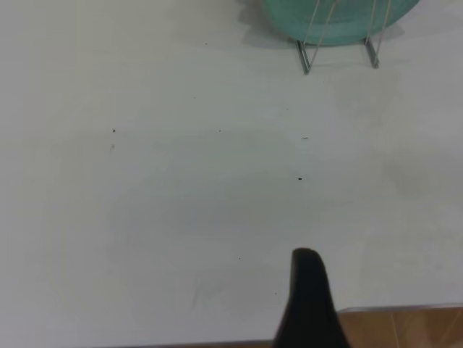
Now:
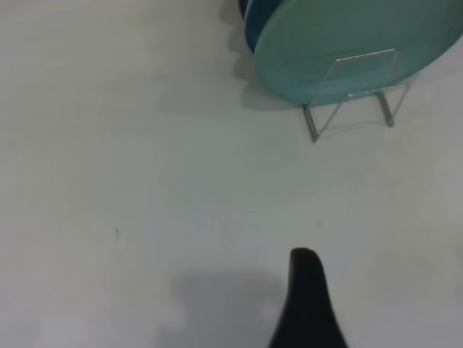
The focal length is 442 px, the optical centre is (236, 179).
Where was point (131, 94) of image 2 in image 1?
[146, 26]
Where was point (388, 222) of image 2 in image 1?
[369, 142]
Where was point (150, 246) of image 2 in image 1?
[146, 143]
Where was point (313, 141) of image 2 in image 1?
[305, 74]
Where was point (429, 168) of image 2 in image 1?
[409, 102]
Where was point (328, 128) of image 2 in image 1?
[318, 64]
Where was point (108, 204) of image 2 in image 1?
[112, 106]
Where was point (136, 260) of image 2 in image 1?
[130, 153]
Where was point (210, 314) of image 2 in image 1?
[194, 204]
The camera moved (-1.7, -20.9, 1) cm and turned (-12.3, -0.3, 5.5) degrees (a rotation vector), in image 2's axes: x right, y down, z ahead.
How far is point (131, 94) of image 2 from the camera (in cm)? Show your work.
In image 1: (146, 26)
Lens distortion: small
Corrected for the turn = (146, 26) rotated by (12.3, 0.3, -5.5) degrees = (119, -80)
Disparity in y = -80 - 94 = -174 px
Pixels from centre = -80 - 179 = -259 px
Depth = (focal length * move down - pixels from centre * move ahead) / disparity = (442 * (-20.9) - (-259) * 1) / (-174) = (-9237.8 - (-259)) / (-174) = -8978.8 / (-174) = 51.6 cm
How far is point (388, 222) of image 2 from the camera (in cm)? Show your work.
In image 1: (369, 142)
Lens distortion: small
Corrected for the turn = (369, 142) rotated by (12.3, 0.3, -5.5) degrees = (369, 30)
Disparity in y = 30 - 222 = -192 px
Pixels from centre = 30 - 179 = -149 px
Depth = (focal length * move down - pixels from centre * move ahead) / disparity = (442 * (-20.9) - (-149) * 1) / (-192) = (-9237.8 - (-149)) / (-192) = -9088.8 / (-192) = 47.3 cm
